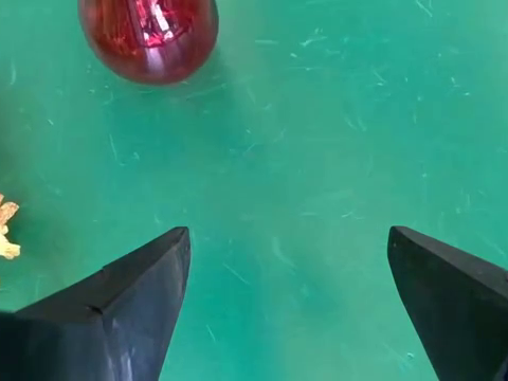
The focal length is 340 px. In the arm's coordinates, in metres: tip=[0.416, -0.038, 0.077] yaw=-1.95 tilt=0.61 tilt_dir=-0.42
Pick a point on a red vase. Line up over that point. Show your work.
Red vase: at (150, 37)
Spot straight below the gripper: (267, 258)
Gap right in the image ≈ -0.053 m
Gap up in the image ≈ 0.088 m
Image right, in the arm's axes = (cos(yaw), sin(yaw)) = (cos(-1.95), sin(-1.95)) = (-0.370, -0.929)
Image up, in the arm's axes = (-sin(yaw), cos(yaw)) = (0.929, -0.370)
Move = gap right · image right + gap up · image up = -0.053 · (-0.370, -0.929) + 0.088 · (0.929, -0.370) = (0.101, 0.017) m
Target = tip + move = (0.416, -0.038) + (0.101, 0.017) = (0.517, -0.021) m
Distance to move = √(0.101² + 0.017²) = 0.102 m
Lined up before moving (within 0.02 m)? 0.102 ≥ 0.02, so no
